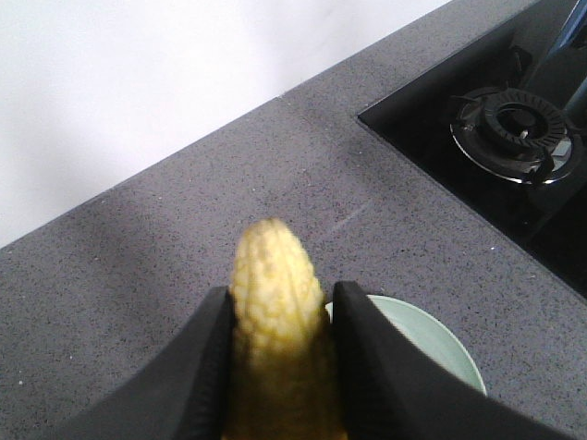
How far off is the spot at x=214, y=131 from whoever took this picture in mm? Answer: That's 617 mm.
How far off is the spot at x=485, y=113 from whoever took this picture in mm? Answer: That's 614 mm.
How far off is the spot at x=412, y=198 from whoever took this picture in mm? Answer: That's 578 mm.
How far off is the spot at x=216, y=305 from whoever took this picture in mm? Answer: That's 104 mm.
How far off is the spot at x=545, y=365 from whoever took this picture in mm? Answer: That's 476 mm.
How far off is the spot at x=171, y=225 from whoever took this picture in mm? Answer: That's 535 mm.
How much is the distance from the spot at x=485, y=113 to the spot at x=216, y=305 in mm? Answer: Approximately 601 mm.
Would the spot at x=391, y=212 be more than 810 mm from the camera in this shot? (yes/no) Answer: No
